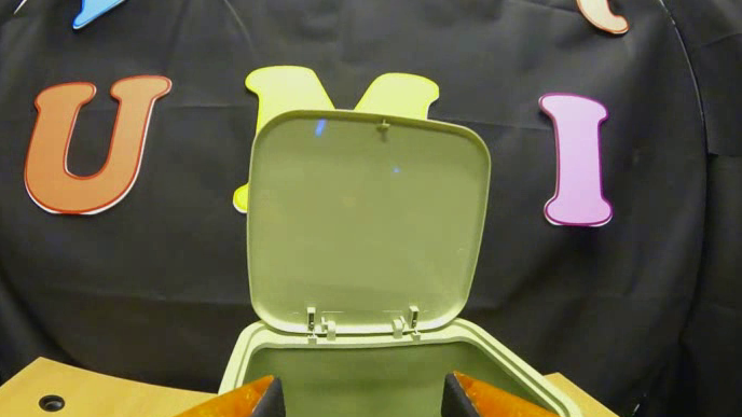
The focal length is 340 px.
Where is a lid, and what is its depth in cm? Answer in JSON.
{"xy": [366, 180], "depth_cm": 23.8}
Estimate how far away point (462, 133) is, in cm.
23.6
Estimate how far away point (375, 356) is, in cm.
26.5
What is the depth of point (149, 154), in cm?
47.1
